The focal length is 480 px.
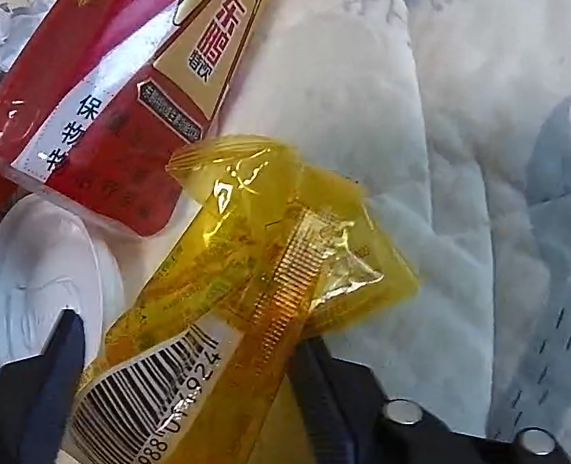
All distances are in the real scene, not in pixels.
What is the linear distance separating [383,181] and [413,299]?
0.112ft

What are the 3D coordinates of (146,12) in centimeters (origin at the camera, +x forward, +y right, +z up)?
(12.8, -3.9, 6.5)

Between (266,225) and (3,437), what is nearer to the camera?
(3,437)

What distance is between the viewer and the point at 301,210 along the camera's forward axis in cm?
10.9

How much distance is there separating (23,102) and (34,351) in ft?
0.368

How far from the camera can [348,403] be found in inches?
3.40

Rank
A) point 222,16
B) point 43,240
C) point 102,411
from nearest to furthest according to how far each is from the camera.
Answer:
point 102,411 < point 222,16 < point 43,240

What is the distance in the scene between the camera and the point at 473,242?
11.3 centimetres

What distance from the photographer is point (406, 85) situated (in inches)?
5.38

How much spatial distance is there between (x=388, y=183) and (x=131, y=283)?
0.098 meters

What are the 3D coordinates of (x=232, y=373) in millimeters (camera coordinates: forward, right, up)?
(100, -10, -30)

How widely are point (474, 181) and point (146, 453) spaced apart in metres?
0.100

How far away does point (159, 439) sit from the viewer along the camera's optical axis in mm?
94

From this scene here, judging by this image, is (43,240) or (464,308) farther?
(43,240)

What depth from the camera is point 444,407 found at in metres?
0.103

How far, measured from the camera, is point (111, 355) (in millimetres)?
99

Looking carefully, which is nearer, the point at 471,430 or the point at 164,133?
the point at 471,430

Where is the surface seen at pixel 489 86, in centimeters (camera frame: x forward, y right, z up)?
(12.2, 5.8, 3.8)

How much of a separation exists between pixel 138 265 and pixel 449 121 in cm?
11.6

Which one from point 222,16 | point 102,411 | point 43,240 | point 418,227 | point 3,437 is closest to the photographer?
point 3,437

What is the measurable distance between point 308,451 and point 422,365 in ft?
0.118

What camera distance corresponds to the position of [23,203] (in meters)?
0.171

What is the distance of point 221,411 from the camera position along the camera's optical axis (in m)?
0.098
